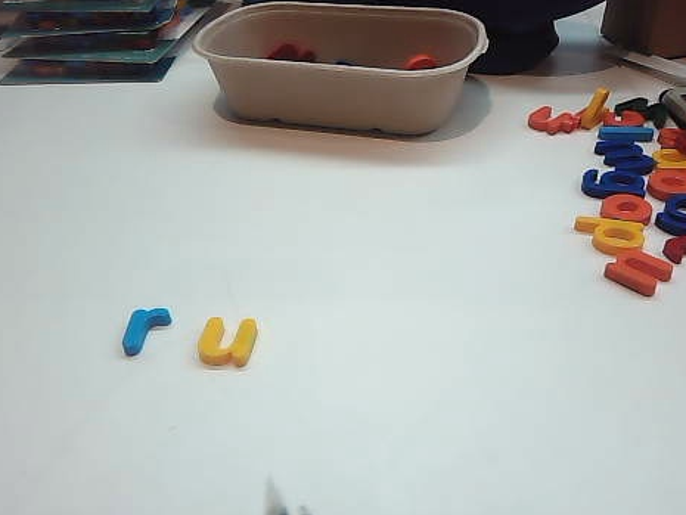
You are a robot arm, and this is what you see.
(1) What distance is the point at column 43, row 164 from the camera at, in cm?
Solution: 42.7 cm.
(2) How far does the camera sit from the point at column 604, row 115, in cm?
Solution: 43.5 cm.
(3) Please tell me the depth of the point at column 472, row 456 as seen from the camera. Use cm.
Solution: 23.8 cm.
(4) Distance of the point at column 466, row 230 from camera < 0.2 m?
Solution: No.
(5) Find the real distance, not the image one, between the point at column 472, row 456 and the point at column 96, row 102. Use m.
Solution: 0.391 m.
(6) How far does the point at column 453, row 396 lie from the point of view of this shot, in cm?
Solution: 26.1 cm.
